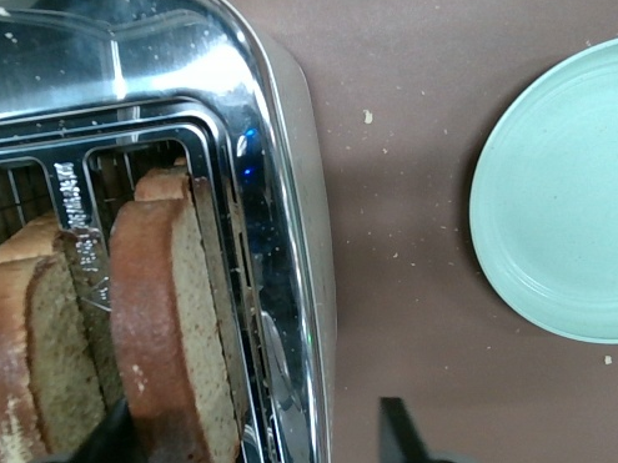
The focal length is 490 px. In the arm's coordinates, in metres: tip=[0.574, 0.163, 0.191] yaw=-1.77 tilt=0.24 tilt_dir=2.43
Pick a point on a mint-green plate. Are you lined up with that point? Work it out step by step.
Mint-green plate: pixel (579, 191)
Where the gripper would land: (269, 382)
Error right in the image ~ 0.184 m
Error up in the image ~ 0.035 m
Image right, in the arm's axes = (cos(yaw), sin(yaw)) = (cos(-1.77), sin(-1.77)) = (-0.198, -0.980)
Image up, in the arm's axes = (-sin(yaw), cos(yaw)) = (0.980, -0.198)
Move = error right * image right + error up * image up = 0.184 * (-0.198, -0.980) + 0.035 * (0.980, -0.198) = (-0.002, -0.187) m
New position = tip + move = (0.574, 0.163) + (-0.002, -0.187) = (0.572, -0.024) m
Distance to move = sqrt((-0.002)**2 + (-0.187)**2) = 0.187 m
Lined up (within 0.02 m)? 0.187 >= 0.02, so no
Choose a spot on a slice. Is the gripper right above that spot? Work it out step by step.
Slice: pixel (169, 353)
Where the gripper would land: (269, 382)
Error right in the image ~ -0.021 m
Error up in the image ~ 0.037 m
Image right, in the arm's axes = (cos(yaw), sin(yaw)) = (cos(-1.77), sin(-1.77)) = (-0.198, -0.980)
Image up, in the arm's axes = (-sin(yaw), cos(yaw)) = (0.980, -0.198)
Move = error right * image right + error up * image up = -0.021 * (-0.198, -0.980) + 0.037 * (0.980, -0.198) = (0.040, 0.013) m
New position = tip + move = (0.574, 0.163) + (0.040, 0.013) = (0.614, 0.176) m
Distance to move = sqrt(0.040**2 + 0.013**2) = 0.042 m
Lined up (within 0.02 m)? 0.042 >= 0.02, so no
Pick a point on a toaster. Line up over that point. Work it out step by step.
Toaster: pixel (39, 91)
Where the gripper would land: (269, 382)
Error right in the image ~ -0.073 m
Error up in the image ~ 0.108 m
Image right, in the arm's axes = (cos(yaw), sin(yaw)) = (cos(-1.77), sin(-1.77)) = (-0.198, -0.980)
Image up, in the arm's axes = (-sin(yaw), cos(yaw)) = (0.980, -0.198)
Move = error right * image right + error up * image up = -0.073 * (-0.198, -0.980) + 0.108 * (0.980, -0.198) = (0.120, 0.050) m
New position = tip + move = (0.574, 0.163) + (0.120, 0.050) = (0.694, 0.213) m
Distance to move = sqrt(0.120**2 + 0.050**2) = 0.130 m
Lined up before the move (within 0.02 m)? 0.130 >= 0.02, so no
